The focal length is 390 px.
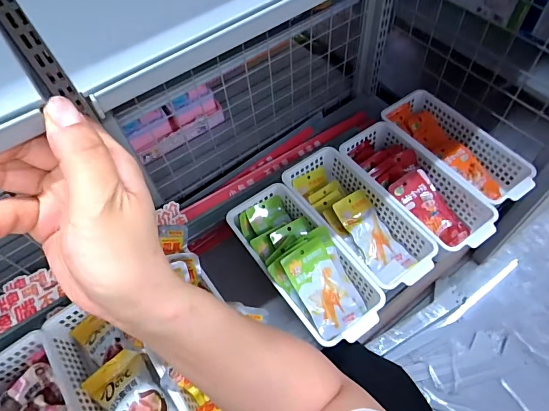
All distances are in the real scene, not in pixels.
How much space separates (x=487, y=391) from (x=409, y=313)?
0.729ft

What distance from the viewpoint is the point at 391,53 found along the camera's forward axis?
0.951 meters

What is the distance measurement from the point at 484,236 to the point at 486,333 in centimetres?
40.7

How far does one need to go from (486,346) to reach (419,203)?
0.445m

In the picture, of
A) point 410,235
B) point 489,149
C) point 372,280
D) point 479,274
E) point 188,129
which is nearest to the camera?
point 372,280

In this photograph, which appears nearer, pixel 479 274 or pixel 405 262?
pixel 405 262

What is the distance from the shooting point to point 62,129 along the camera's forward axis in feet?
0.586

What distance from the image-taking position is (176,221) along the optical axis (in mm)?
764

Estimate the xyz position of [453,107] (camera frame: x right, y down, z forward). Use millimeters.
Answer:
(379, -208, 808)

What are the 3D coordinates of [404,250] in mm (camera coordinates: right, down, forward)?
(242, 83, 717)

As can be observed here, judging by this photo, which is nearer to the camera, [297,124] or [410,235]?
[410,235]

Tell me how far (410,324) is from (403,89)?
1.849 ft

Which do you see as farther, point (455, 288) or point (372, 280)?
point (455, 288)

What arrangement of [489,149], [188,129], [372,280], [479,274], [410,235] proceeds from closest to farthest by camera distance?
[372,280] < [410,235] < [489,149] < [188,129] < [479,274]

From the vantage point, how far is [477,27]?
2.187 ft

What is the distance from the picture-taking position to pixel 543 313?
36.63 inches

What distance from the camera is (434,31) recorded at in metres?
0.752

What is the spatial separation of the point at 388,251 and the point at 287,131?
36.8 centimetres

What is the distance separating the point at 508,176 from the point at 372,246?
1.046ft

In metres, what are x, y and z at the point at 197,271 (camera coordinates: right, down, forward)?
(-0.126, 0.108, 0.637)

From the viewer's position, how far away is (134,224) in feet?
0.639

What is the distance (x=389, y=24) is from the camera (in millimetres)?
804

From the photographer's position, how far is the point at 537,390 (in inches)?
33.61
